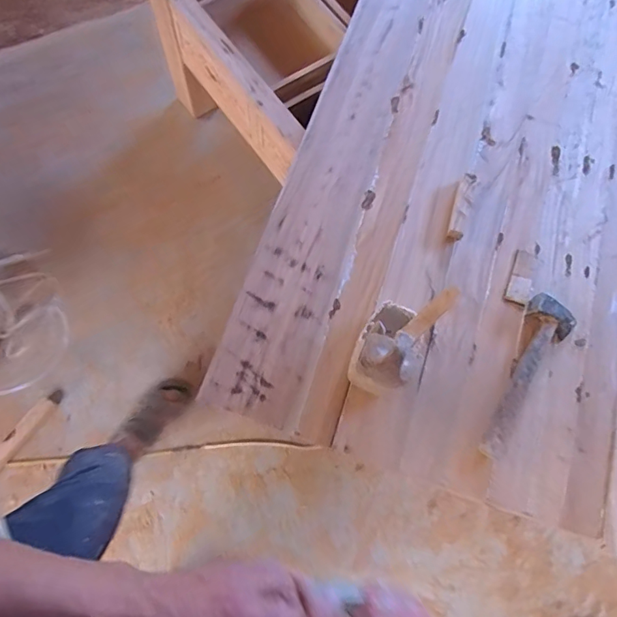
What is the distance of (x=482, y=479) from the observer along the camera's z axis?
0.801 m

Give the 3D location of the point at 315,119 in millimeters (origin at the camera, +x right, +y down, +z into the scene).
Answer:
(15, -412, 1019)

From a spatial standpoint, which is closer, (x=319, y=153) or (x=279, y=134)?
(x=319, y=153)

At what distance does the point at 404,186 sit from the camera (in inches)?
38.42

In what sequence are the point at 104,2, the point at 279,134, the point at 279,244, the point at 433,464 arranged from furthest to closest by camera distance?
1. the point at 104,2
2. the point at 279,134
3. the point at 279,244
4. the point at 433,464

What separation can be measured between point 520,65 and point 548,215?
401mm

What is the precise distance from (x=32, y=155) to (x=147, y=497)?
1.161 m

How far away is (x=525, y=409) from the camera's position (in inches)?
33.92

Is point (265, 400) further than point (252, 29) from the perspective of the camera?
No

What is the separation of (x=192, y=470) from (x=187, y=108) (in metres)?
1.194

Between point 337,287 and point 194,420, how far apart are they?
0.637 metres

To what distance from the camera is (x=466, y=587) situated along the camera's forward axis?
1207 millimetres

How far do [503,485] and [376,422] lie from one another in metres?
0.247

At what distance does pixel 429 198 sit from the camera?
968 mm

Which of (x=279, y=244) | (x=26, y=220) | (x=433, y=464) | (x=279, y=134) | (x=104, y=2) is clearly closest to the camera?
(x=433, y=464)

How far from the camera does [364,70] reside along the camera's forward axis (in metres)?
1.075

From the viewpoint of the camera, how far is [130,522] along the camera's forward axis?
1.192m

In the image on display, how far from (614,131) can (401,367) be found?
0.831 metres

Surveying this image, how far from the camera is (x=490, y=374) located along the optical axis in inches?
33.69

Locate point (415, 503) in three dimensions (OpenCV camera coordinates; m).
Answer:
(0.289, 0.530, 1.266)

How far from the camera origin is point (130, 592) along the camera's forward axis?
350 mm

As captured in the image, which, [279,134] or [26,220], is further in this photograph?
[26,220]

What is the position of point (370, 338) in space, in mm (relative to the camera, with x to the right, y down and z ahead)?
(94, 46, 705)
